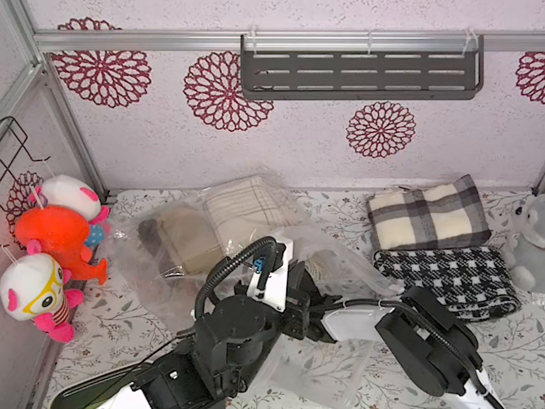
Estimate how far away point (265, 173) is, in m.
1.232
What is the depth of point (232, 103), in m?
1.079
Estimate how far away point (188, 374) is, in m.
0.519
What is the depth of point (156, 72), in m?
1.016
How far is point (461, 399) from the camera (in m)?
0.623
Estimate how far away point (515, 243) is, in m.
1.001
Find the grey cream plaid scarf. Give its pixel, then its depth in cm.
(451, 212), 110.1 cm
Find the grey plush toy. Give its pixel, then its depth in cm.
(538, 249), 96.2 cm
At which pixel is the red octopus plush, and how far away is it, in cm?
(62, 234), 89.6 cm
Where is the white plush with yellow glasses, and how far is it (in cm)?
(34, 288), 81.4 cm
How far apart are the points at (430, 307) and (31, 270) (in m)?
0.674
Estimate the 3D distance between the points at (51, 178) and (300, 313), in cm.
66.2
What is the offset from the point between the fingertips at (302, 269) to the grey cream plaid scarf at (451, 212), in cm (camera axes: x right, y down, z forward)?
35.4, -10.3, 41.8
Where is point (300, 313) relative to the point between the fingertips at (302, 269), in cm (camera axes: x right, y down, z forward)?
-0.2, 4.7, -10.2
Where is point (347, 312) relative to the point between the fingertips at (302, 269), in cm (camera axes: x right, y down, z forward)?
7.4, 7.4, 7.0
